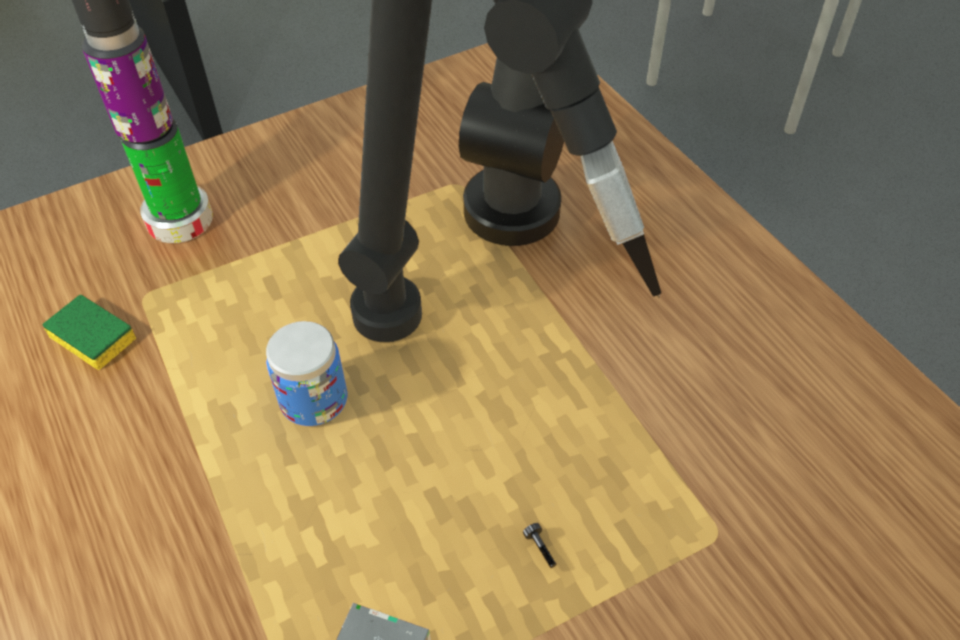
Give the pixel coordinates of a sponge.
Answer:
(89, 331)

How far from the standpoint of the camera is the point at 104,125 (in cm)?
232.4

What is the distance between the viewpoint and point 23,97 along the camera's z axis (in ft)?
7.869

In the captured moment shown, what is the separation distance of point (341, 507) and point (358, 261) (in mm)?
257

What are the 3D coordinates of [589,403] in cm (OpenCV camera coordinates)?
(12.1, 9.3, 101.3)

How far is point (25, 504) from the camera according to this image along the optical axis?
0.939 metres

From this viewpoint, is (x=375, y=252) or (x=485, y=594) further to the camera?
(x=375, y=252)

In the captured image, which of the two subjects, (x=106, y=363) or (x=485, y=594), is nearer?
(x=485, y=594)

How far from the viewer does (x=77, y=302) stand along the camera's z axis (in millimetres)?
1077

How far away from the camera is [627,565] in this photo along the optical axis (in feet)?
2.930

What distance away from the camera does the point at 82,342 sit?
104.0cm

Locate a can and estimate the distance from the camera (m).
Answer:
(130, 90), 0.996 m

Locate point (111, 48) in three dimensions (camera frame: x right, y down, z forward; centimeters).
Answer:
(-38.8, -28.6, 96.2)

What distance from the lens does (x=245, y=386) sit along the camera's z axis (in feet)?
3.379

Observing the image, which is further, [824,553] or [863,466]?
[863,466]

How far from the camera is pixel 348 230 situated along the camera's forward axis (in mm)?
1184

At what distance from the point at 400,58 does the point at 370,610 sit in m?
0.450

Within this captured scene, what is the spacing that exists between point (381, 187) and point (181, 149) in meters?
0.342

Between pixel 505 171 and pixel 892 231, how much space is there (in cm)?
132.9
